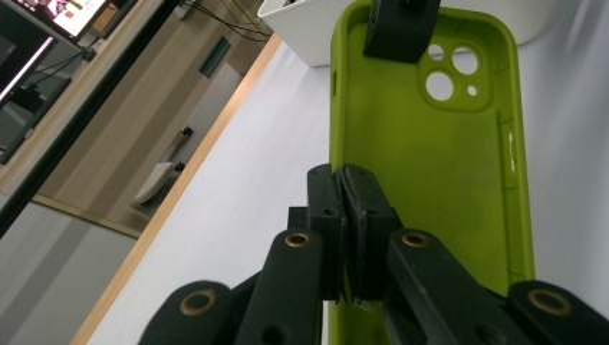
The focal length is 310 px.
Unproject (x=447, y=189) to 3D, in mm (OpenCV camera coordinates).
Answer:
(55, 6, 120)

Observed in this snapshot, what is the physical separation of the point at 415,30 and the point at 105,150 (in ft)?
4.822

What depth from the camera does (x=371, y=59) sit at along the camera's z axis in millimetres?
134

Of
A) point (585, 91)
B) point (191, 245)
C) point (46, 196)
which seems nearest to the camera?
point (585, 91)

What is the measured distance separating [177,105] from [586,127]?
1.497 metres

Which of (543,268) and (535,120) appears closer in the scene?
(543,268)

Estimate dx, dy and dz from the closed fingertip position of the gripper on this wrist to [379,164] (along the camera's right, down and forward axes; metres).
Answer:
(0.019, -0.010, 0.006)

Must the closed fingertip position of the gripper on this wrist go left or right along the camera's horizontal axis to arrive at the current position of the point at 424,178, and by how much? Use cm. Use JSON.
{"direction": "right", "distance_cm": 3.6}

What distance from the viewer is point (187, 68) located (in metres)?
1.434

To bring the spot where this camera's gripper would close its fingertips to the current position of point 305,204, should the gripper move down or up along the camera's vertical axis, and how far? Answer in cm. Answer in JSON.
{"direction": "down", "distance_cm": 2.4}

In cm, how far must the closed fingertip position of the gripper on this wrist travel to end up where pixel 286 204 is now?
20.5

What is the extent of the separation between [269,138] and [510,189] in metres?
0.305

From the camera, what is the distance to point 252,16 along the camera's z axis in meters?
1.541

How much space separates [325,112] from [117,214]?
53.16 inches

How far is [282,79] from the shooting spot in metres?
0.451

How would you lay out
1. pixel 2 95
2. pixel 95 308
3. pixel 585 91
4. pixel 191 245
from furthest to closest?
pixel 2 95 → pixel 95 308 → pixel 191 245 → pixel 585 91

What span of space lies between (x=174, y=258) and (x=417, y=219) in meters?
0.356

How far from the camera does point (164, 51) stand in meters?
1.358

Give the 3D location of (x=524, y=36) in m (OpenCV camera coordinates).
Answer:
(0.164, -0.101, 0.231)

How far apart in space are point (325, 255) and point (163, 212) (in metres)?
0.507

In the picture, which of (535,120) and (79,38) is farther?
(79,38)

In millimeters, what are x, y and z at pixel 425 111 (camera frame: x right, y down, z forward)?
(49, -25, 126)

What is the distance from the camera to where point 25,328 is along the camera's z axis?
1.169 meters

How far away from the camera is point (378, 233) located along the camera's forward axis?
0.245ft

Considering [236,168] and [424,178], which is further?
[236,168]

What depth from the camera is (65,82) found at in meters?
1.308

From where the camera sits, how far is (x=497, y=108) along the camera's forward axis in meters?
0.129
